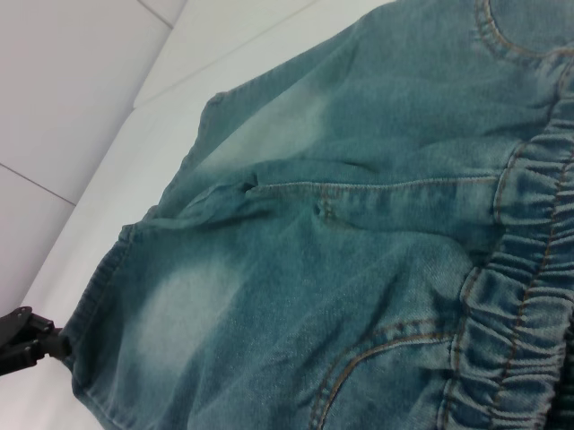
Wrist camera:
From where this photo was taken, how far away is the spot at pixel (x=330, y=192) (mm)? approx. 344 millimeters
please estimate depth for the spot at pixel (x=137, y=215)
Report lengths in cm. approx. 66.1 centimeters
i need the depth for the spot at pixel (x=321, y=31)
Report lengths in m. approx. 0.524 meters
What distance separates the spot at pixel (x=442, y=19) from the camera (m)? approx. 0.332 meters
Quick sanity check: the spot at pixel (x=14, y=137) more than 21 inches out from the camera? yes
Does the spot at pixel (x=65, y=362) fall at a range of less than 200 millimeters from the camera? no
